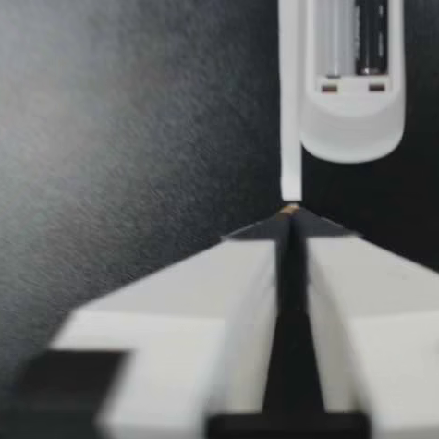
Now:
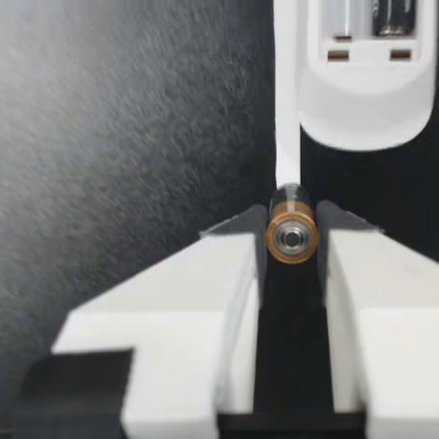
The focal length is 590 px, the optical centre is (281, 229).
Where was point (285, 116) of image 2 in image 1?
[288, 137]
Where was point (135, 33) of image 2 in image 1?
[172, 75]
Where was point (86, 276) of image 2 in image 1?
[127, 269]
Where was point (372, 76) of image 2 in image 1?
[356, 104]
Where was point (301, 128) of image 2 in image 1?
[302, 146]
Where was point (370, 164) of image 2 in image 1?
[356, 176]
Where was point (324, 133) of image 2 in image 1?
[320, 150]
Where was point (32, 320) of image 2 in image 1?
[82, 305]
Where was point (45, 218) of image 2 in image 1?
[96, 221]
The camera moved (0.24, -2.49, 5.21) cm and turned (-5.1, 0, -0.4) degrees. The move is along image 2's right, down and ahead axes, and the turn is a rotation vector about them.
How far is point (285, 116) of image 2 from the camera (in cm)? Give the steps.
Match in image 1: (288, 137)
Lens distortion: small
With the camera's turn undone = (288, 137) rotated by (5.1, 0, 0.4) degrees = (289, 82)
Shift in y = 82 - 116 = -34 px
Pixels from centre = 82 - 229 = -147 px
Depth = (focal length * move down - pixels from centre * move ahead) / shift = (590 * (-2.49) - (-147) * 5.21) / (-34) = (-1469.1 - (-765.87)) / (-34) = -703.23 / (-34) = 20.7 cm
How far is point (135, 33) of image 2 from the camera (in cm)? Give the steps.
Match in image 1: (172, 75)
Lens distortion: small
With the camera's turn undone = (172, 75) rotated by (5.1, 0, 0.4) degrees = (170, 17)
Shift in x = 170 - 135 = 35 px
Pixels from centre = 170 - 281 = -111 px
Depth = (focal length * move right - pixels from centre * move ahead) / shift = (590 * 0.24 - (-111) * 5.21) / 35 = (141.6 - (-578.31)) / 35 = 719.91 / 35 = 20.6 cm
